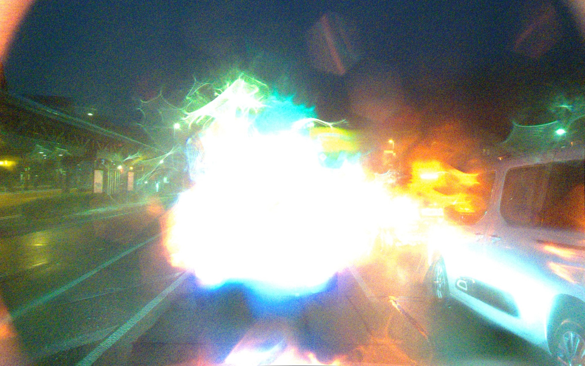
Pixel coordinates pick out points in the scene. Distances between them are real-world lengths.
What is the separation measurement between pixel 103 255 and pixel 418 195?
6.44 metres

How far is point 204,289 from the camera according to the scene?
557cm

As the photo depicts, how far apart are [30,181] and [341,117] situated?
3584 centimetres

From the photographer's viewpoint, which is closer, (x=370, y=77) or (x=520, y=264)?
(x=520, y=264)

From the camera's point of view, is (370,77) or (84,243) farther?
(370,77)

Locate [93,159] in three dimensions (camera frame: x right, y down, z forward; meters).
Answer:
(-12.48, -1.21, 30.13)

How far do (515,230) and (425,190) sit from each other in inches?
216

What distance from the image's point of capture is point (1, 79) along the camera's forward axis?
73.6ft

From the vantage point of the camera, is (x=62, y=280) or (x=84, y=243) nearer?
(x=62, y=280)

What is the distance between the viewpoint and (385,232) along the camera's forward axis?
9983 mm

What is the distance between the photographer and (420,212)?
9.82 meters

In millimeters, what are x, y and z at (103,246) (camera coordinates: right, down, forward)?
(-4523, 1474, 11490)

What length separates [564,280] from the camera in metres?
3.51

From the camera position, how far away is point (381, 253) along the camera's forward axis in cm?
1036

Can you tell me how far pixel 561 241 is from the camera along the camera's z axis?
3.59 meters

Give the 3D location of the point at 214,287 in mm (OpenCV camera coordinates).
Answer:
(-930, 1158, 5565)

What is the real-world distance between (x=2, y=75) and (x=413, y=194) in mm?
20763

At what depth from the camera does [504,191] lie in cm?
467

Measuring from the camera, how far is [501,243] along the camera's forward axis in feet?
15.1

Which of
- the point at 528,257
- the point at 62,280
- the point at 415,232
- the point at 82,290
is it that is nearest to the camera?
the point at 528,257

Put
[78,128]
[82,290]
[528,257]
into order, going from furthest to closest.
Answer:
[78,128] → [82,290] → [528,257]

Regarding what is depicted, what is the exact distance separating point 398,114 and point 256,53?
43.9 meters

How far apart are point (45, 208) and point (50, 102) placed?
15.3m
